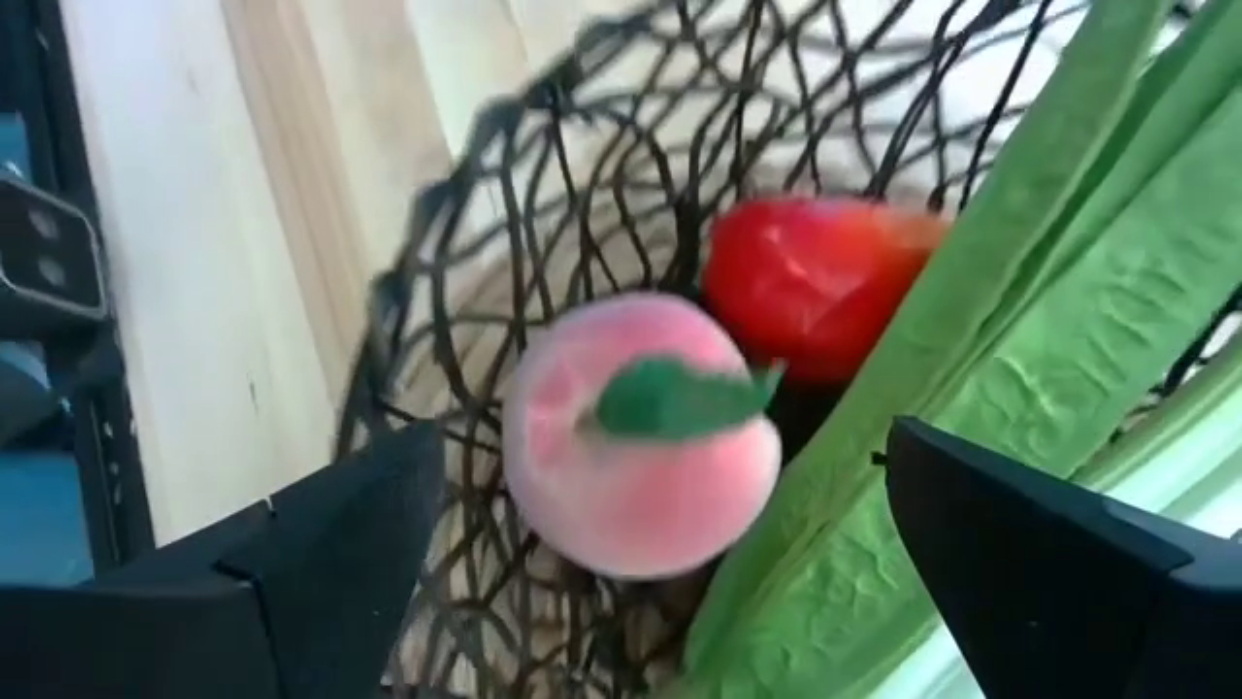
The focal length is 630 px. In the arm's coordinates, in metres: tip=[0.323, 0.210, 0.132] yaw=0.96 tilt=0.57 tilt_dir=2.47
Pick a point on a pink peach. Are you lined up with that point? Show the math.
Pink peach: pixel (641, 457)
Where the gripper would land: (656, 466)
Offset right in the picture ~ -0.004 m
Offset up in the picture ~ 0.002 m
Picture right, in the arm's axes = (cos(yaw), sin(yaw)) = (cos(0.96), sin(0.96)) = (0.574, 0.819)
Picture up, in the arm's axes = (-sin(yaw), cos(yaw)) = (-0.819, 0.574)
Move = offset right * picture right + offset up * picture up = -0.004 * (0.574, 0.819) + 0.002 * (-0.819, 0.574) = (-0.004, -0.002) m
New position = tip + move = (0.323, 0.210) + (-0.004, -0.002) = (0.319, 0.208) m
Distance to move = sqrt((-0.004)**2 + (-0.002)**2) = 0.004 m
Lined up (within 0.02 m)? 0.004 < 0.02, so yes
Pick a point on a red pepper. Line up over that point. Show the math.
Red pepper: pixel (825, 282)
Where the gripper would land: (656, 466)
Offset right in the picture ~ 0.055 m
Offset up in the picture ~ 0.057 m
Picture right, in the arm's axes = (cos(yaw), sin(yaw)) = (cos(0.96), sin(0.96)) = (0.574, 0.819)
Picture up, in the arm's axes = (-sin(yaw), cos(yaw)) = (-0.819, 0.574)
Move = offset right * picture right + offset up * picture up = 0.055 * (0.574, 0.819) + 0.057 * (-0.819, 0.574) = (-0.015, 0.078) m
New position = tip + move = (0.323, 0.210) + (-0.015, 0.078) = (0.308, 0.288) m
Distance to move = sqrt((-0.015)**2 + 0.078**2) = 0.079 m
Already lined up (within 0.02 m)? 0.079 >= 0.02, so no
